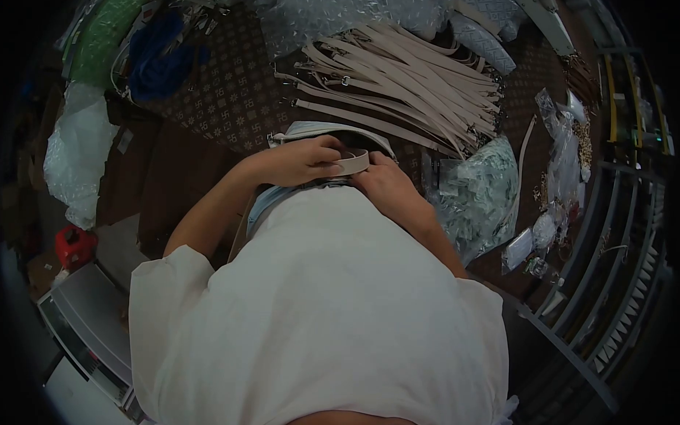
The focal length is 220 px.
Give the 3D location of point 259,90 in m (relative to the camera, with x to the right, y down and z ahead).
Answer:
(-0.193, -0.291, 0.453)

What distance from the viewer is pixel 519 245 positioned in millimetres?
572

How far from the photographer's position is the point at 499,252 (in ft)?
1.938

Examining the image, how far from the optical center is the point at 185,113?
0.439 metres

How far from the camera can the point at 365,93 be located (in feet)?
1.491

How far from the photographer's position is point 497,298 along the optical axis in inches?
9.36

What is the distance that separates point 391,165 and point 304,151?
0.132 m

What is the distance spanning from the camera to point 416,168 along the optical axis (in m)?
0.520

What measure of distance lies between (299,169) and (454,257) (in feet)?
0.866

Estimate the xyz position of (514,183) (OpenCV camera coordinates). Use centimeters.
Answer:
(47.7, -8.1, 47.2)

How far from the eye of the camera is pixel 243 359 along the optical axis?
115 millimetres

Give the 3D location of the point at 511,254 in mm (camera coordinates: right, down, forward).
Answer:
(579, 138, 580)

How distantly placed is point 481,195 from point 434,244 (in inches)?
11.33

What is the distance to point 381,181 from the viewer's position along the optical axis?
30.0 cm

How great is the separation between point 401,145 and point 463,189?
0.619ft

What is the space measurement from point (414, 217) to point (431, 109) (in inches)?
12.85

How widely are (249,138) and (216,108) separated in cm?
12.5

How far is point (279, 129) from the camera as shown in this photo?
0.483 meters
